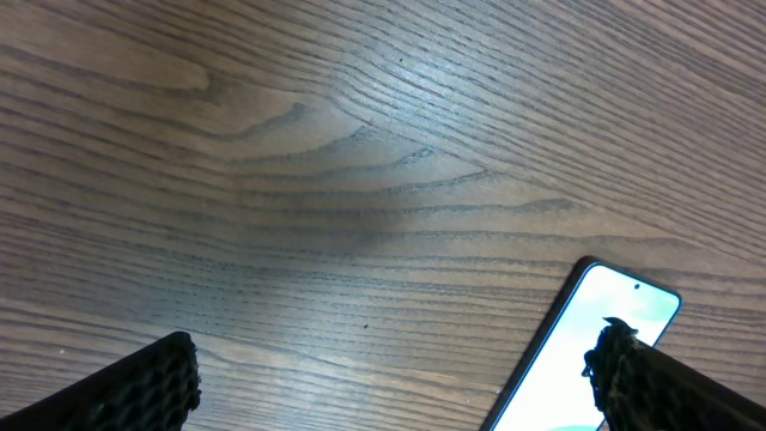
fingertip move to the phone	Right 4.0in, down 5.4in, forward 3.7in.
